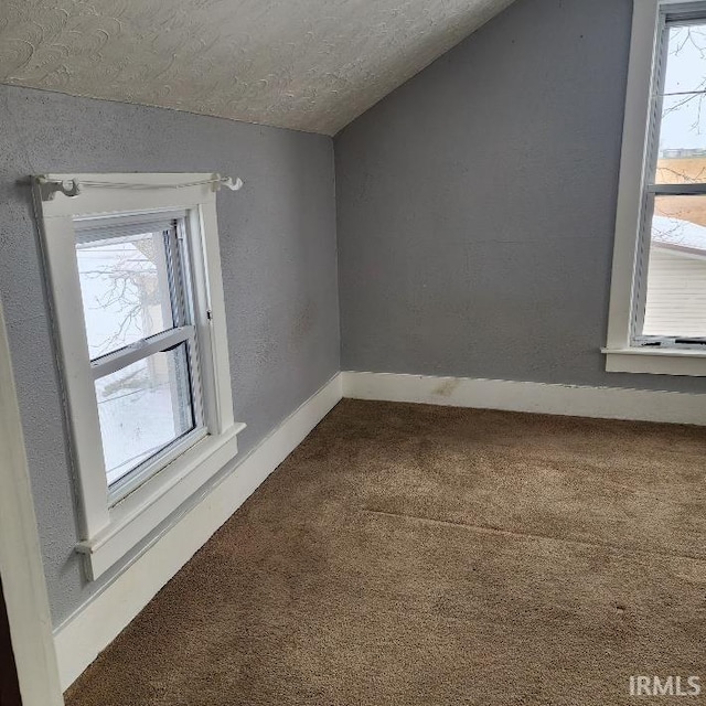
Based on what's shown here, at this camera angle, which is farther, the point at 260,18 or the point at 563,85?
the point at 563,85

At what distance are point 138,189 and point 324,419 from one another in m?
1.84

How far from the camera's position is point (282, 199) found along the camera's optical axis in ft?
9.25

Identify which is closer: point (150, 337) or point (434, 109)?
point (150, 337)

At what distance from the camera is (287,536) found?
2.32 m

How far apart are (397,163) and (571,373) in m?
1.42

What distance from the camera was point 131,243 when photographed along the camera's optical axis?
6.47 feet

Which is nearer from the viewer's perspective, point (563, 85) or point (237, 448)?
point (237, 448)

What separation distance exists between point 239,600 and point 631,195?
2482mm

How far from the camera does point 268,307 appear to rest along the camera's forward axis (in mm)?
2750

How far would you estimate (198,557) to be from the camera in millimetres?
2199

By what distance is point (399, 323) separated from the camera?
356 cm

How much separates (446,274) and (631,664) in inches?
84.3

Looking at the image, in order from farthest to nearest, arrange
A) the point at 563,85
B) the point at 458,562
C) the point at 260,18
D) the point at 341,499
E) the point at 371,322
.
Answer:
1. the point at 371,322
2. the point at 563,85
3. the point at 341,499
4. the point at 458,562
5. the point at 260,18

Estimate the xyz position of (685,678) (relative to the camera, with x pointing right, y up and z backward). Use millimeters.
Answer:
(842, -825, -1626)

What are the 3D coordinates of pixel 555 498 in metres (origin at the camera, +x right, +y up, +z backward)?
(0.80, -0.57, -2.54)

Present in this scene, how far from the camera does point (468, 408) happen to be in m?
3.53

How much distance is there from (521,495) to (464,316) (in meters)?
1.16

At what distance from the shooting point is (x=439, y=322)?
3.49 metres

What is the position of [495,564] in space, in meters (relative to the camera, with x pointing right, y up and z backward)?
(0.47, -0.70, -2.12)

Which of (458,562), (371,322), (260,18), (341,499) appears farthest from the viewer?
(371,322)

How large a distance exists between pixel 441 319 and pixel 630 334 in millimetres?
952

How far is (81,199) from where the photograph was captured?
1630 mm
